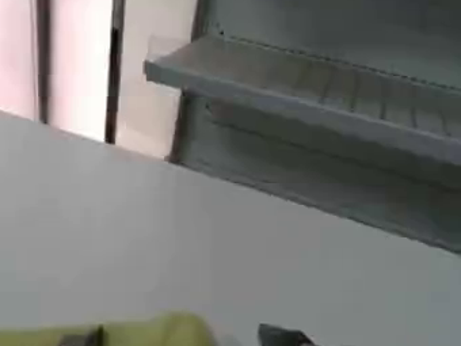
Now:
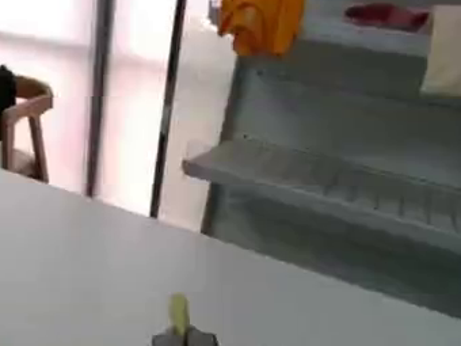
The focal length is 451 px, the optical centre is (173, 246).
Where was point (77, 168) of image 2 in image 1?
[26, 83]
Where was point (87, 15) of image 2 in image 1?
out of view
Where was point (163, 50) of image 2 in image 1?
out of view
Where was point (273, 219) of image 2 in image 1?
[254, 134]
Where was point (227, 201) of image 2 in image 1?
[202, 114]
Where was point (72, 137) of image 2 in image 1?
[17, 42]
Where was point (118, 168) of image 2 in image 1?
[74, 79]
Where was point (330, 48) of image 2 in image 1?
out of view
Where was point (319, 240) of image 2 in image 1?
[308, 159]
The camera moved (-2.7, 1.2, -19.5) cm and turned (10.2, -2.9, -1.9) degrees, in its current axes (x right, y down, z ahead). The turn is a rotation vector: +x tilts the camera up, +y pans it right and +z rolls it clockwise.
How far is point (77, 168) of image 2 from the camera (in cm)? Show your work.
Match in image 1: (26, 83)
Lens distortion: small
Without the rotation = (26, 83) rotated by (-10.2, 2.9, 1.9) degrees = (61, 167)
Parallax in x = 61 − 77 = -16 px
Pixels from centre = 61 − 173 = -112 px
Depth = (focal length × move right − pixels from centre × move ahead) / parallax = (451 × (-2.7) − (-112) × (-19.5)) / (-16) = (-1217.7 − 2184) / (-16) = -3401.7 / (-16) = 212.6 cm
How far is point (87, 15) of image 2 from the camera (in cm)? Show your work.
Match in image 1: out of view, so can't triangulate
Estimated depth ≈ 185.5 cm
